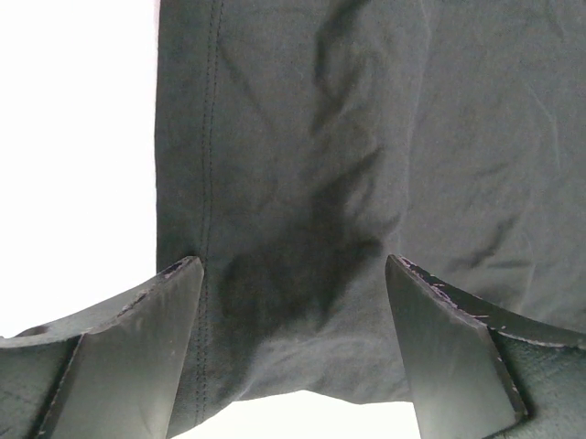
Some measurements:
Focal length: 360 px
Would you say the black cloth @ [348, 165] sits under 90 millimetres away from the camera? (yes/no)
no
